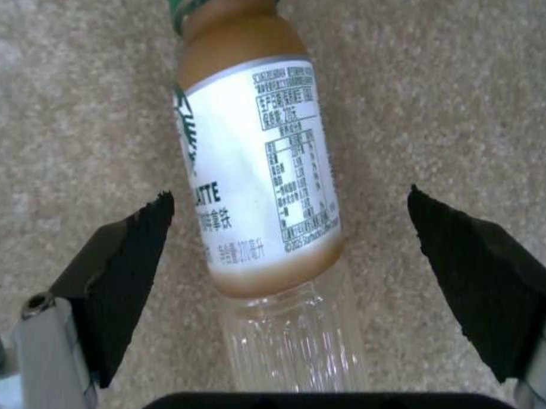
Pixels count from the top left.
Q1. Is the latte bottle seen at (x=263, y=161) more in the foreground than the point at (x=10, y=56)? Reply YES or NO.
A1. YES

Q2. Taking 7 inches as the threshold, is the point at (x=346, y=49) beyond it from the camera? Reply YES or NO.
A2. NO

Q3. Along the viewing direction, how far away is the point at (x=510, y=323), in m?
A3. 0.077 metres

